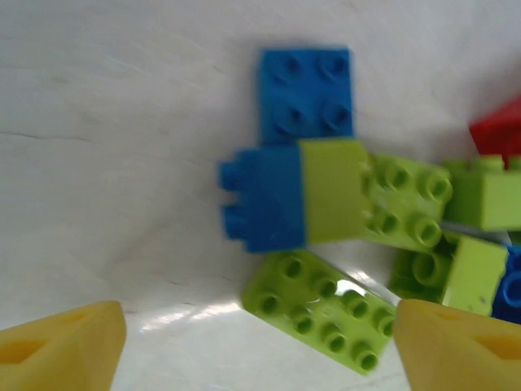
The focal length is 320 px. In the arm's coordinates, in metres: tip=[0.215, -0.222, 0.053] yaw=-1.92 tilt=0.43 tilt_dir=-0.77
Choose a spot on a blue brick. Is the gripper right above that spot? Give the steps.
Blue brick: at (507, 301)
Spot straight below the gripper: (241, 280)
Error right in the image ≈ 0.101 m
Error up in the image ≈ -0.008 m
Image right, in the arm's axes = (cos(yaw), sin(yaw)) = (cos(-1.92), sin(-1.92)) = (-0.342, -0.940)
Image up, in the arm's axes = (-sin(yaw), cos(yaw)) = (0.940, -0.342)
Move = error right × image right + error up × image up = 0.101 × (-0.342, -0.940) + (-0.008) × (0.940, -0.342) = (-0.042, -0.092) m
New position = tip + move = (0.215, -0.222) + (-0.042, -0.092) = (0.173, -0.314) m
Distance to move = √((-0.042)² + (-0.092)²) = 0.101 m
Lined up (within 0.02 m)? 0.101 ≥ 0.02, so no
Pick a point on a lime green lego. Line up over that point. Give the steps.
Lime green lego: at (301, 295)
Spot straight below the gripper: (241, 280)
Error right in the image ≈ 0.022 m
Error up in the image ≈ -0.004 m
Image right, in the arm's axes = (cos(yaw), sin(yaw)) = (cos(-1.92), sin(-1.92)) = (-0.342, -0.940)
Image up, in the arm's axes = (-sin(yaw), cos(yaw)) = (0.940, -0.342)
Move = error right × image right + error up × image up = 0.022 × (-0.342, -0.940) + (-0.004) × (0.940, -0.342) = (-0.011, -0.019) m
New position = tip + move = (0.215, -0.222) + (-0.011, -0.019) = (0.204, -0.241) m
Distance to move = √((-0.011)² + (-0.019)²) = 0.022 m
Lined up already (within 0.02 m)? 0.022 ≥ 0.02, so no
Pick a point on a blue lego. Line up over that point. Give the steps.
Blue lego: at (304, 83)
Spot straight below the gripper: (241, 280)
Error right in the image ≈ 0.019 m
Error up in the image ≈ 0.072 m
Image right, in the arm's axes = (cos(yaw), sin(yaw)) = (cos(-1.92), sin(-1.92)) = (-0.342, -0.940)
Image up, in the arm's axes = (-sin(yaw), cos(yaw)) = (0.940, -0.342)
Move = error right × image right + error up × image up = 0.019 × (-0.342, -0.940) + 0.072 × (0.940, -0.342) = (0.061, -0.042) m
New position = tip + move = (0.215, -0.222) + (0.061, -0.042) = (0.276, -0.264) m
Distance to move = √(0.061² + (-0.042)²) = 0.074 m
Lined up already (within 0.02 m)? 0.074 ≥ 0.02, so no
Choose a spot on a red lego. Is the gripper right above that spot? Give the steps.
Red lego: at (496, 133)
Spot straight below the gripper: (241, 280)
Error right in the image ≈ 0.102 m
Error up in the image ≈ 0.058 m
Image right, in the arm's axes = (cos(yaw), sin(yaw)) = (cos(-1.92), sin(-1.92)) = (-0.342, -0.940)
Image up, in the arm's axes = (-sin(yaw), cos(yaw)) = (0.940, -0.342)
Move = error right × image right + error up × image up = 0.102 × (-0.342, -0.940) + 0.058 × (0.940, -0.342) = (0.020, -0.116) m
New position = tip + move = (0.215, -0.222) + (0.020, -0.116) = (0.235, -0.338) m
Distance to move = √(0.020² + (-0.116)²) = 0.118 m
Lined up (within 0.02 m)? 0.118 ≥ 0.02, so no
